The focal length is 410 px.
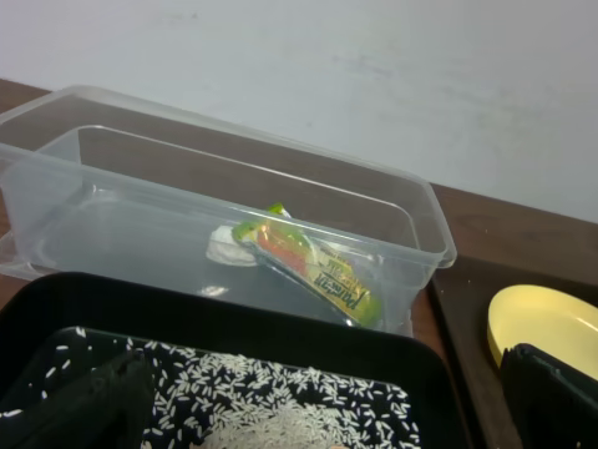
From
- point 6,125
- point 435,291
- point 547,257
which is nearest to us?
point 6,125

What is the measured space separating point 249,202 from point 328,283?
0.143 metres

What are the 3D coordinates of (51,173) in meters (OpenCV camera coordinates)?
(-0.148, -0.030, 0.251)

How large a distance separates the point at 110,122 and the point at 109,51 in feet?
0.805

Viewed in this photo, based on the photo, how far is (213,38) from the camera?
0.529 m

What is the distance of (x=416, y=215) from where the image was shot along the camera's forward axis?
0.344m

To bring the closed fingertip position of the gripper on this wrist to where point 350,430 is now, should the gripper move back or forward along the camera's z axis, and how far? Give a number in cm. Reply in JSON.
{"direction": "forward", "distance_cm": 15.9}

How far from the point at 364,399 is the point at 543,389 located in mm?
223

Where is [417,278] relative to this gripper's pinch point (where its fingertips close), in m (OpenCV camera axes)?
(0.076, 0.003, 0.176)

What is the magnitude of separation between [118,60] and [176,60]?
7.6 cm

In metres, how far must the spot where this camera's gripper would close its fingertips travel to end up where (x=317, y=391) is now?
0.195

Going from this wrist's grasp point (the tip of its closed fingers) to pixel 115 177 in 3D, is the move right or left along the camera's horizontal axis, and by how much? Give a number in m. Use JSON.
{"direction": "left", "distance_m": 0.113}

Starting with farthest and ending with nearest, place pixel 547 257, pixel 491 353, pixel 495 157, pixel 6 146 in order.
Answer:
pixel 495 157, pixel 547 257, pixel 491 353, pixel 6 146

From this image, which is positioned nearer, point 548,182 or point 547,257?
point 547,257

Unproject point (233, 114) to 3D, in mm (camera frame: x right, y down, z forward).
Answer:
(-92, -156, 581)

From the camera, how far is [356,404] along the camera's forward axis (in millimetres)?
270

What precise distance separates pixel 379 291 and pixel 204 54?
415 millimetres

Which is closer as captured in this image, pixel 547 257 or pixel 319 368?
pixel 319 368

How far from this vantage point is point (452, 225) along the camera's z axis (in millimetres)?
528

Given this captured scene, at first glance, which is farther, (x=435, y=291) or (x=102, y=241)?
(x=435, y=291)

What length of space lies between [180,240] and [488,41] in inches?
18.93

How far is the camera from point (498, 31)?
1.673 feet

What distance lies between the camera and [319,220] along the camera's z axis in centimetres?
39.3

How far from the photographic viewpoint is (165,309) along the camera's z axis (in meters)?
0.268

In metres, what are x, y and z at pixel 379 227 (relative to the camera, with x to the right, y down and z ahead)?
(0.078, 0.003, 0.389)

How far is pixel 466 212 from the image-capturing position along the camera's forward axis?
0.567 metres

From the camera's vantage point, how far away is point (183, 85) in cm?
56.3
